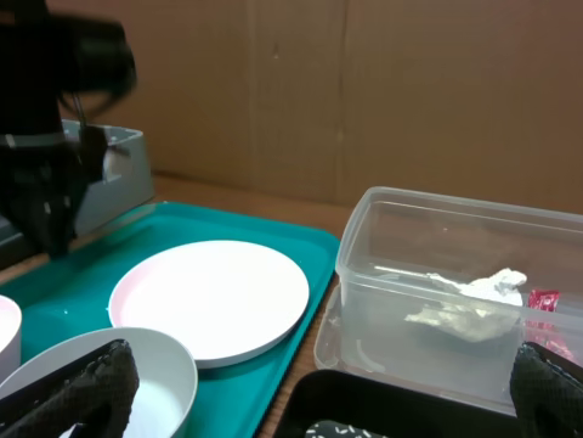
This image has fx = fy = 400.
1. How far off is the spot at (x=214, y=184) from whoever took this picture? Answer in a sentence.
The distance from the camera to the spot at (x=214, y=184) is 716 mm.
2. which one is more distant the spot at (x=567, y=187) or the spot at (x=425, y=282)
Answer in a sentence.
Comparing the spot at (x=425, y=282) and the spot at (x=567, y=187), the more distant object is the spot at (x=567, y=187).
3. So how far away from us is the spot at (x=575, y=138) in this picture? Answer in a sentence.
The spot at (x=575, y=138) appears at a camera distance of 487 mm.
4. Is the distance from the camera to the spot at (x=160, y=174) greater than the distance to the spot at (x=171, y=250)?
Yes
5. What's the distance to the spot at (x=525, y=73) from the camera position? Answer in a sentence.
The spot at (x=525, y=73) appears at a camera distance of 478 mm.
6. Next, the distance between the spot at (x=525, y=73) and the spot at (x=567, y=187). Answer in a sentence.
A straight line from the spot at (x=525, y=73) to the spot at (x=567, y=187) would be 170 mm long.
